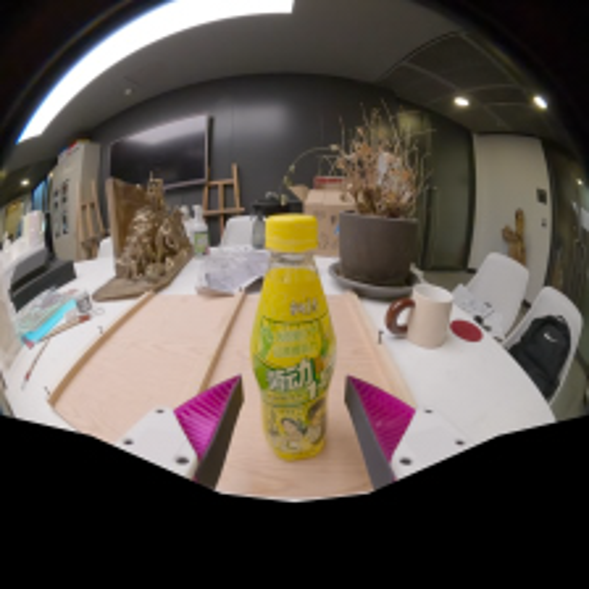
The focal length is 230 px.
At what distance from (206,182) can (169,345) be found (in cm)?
239.2

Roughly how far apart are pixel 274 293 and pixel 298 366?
48 millimetres

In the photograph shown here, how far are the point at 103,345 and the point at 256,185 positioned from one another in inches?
94.00

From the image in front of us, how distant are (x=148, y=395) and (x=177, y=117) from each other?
3.06 meters

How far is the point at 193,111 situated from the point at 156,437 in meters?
3.10

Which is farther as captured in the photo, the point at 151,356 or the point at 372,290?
the point at 372,290

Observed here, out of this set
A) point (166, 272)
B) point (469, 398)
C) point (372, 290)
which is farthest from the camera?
point (166, 272)

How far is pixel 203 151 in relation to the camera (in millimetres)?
2049

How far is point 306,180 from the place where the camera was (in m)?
2.37

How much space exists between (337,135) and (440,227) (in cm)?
208.0

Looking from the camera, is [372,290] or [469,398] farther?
[372,290]

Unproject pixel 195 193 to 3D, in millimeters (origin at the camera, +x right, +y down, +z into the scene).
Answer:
(-1149, -1167, 2313)

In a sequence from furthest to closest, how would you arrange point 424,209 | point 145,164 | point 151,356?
1. point 424,209
2. point 145,164
3. point 151,356

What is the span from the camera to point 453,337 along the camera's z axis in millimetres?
389

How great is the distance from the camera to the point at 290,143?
2175 millimetres

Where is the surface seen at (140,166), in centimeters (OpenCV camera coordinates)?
(-189.2, -155.5, 199.2)

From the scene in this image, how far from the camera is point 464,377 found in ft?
0.93

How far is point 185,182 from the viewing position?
2170 mm

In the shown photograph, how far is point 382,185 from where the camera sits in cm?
55.8

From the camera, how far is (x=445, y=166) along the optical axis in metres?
2.53

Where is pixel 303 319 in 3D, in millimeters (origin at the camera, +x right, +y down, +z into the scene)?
(5, 15, 135)

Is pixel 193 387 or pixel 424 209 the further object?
pixel 424 209

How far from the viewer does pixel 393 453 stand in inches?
2.71
